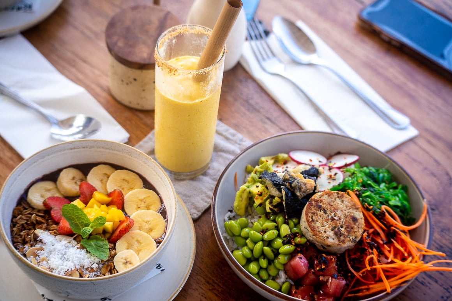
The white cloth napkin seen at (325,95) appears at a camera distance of six hundred seventy-two millimetres.
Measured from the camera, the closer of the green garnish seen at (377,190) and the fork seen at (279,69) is the green garnish.
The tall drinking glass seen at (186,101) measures fifty-six millimetres across.
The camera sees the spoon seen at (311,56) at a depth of six hundred ninety-one millimetres.
